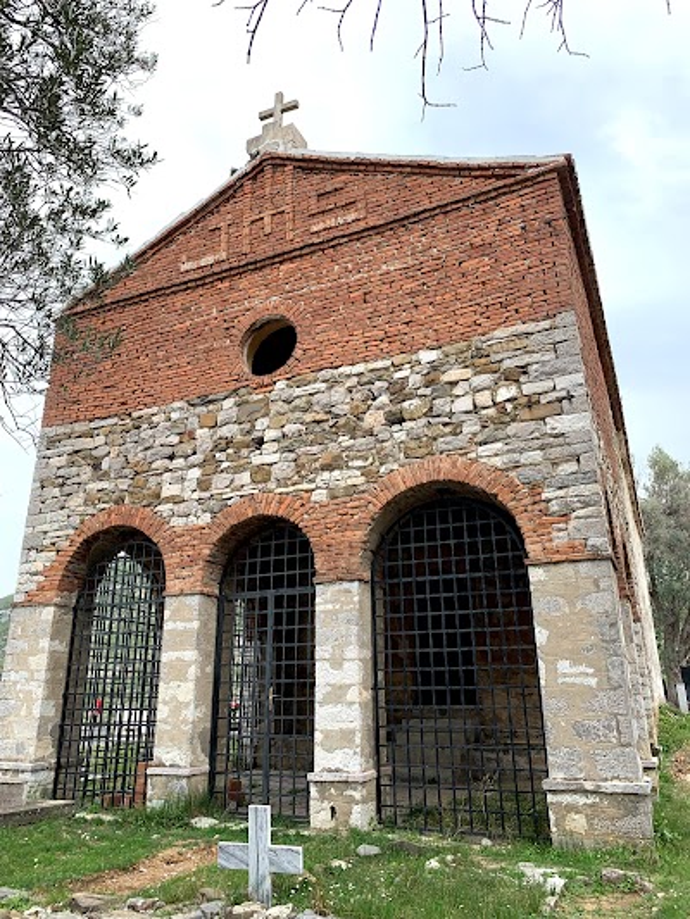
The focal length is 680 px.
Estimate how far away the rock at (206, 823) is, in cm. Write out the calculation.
Opposite edges: (189, 823), (219, 823)
Real span ~ 30.6 cm
Apparent span = 219 - 189 = 30 px
Distance from the camera = focal length * real span / apparent span = 680 * 30.6 / 30 = 693.6 cm
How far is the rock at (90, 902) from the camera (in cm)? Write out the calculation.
Opposite edges: (69, 899), (110, 906)
Real span ~ 28.6 cm
Apparent span = sqrt((110 - 69)**2 + (906 - 899)**2) = 42 px
Distance from the camera = focal length * real span / apparent span = 680 * 28.6 / 42 = 463.0 cm
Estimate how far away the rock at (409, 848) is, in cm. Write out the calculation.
Opposite edges: (392, 843), (423, 852)
Real span ~ 27.0 cm
Apparent span = sqrt((423 - 392)**2 + (852 - 843)**2) = 32 px
Distance from the camera = focal length * real span / apparent span = 680 * 27.0 / 32 = 573.8 cm
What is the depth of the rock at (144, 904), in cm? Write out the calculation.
Opposite edges: (125, 904), (164, 904)
Real span ~ 26.0 cm
Apparent span = 164 - 125 = 39 px
Distance from the camera = focal length * real span / apparent span = 680 * 26.0 / 39 = 453.3 cm
